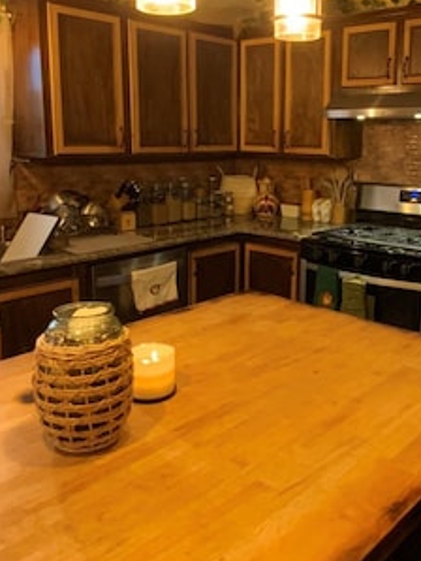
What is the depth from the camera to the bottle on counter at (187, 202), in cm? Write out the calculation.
Edge pixels: (186, 179), (189, 220)
Actual size across the view ≈ 26.3 cm
Size in the image = √((189 − 186)² + (220 − 179)²) = 41 px
Focal length ≈ 570 px
Distance from the camera = focal length × actual size ÷ size in the image = 570 × 26.3 ÷ 41 = 365.6 cm
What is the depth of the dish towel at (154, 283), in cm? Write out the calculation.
Edge pixels: (175, 261), (137, 311)
Actual size across the view ≈ 33.1 cm
Size in the image = √((175 − 137)² + (311 − 261)²) = 63 px
Distance from the camera = focal length × actual size ÷ size in the image = 570 × 33.1 ÷ 63 = 299.5 cm
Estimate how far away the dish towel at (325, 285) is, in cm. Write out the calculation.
Edge pixels: (328, 267), (324, 307)
Actual size across the view ≈ 21.6 cm
Size in the image = √((328 − 324)² + (307 − 267)²) = 40 px
Distance from the camera = focal length × actual size ÷ size in the image = 570 × 21.6 ÷ 40 = 307.8 cm
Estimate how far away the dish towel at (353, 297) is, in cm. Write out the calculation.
Edge pixels: (354, 276), (354, 316)
Actual size across the view ≈ 20.3 cm
Size in the image = 316 − 276 = 40 px
Distance from the camera = focal length × actual size ÷ size in the image = 570 × 20.3 ÷ 40 = 289.3 cm
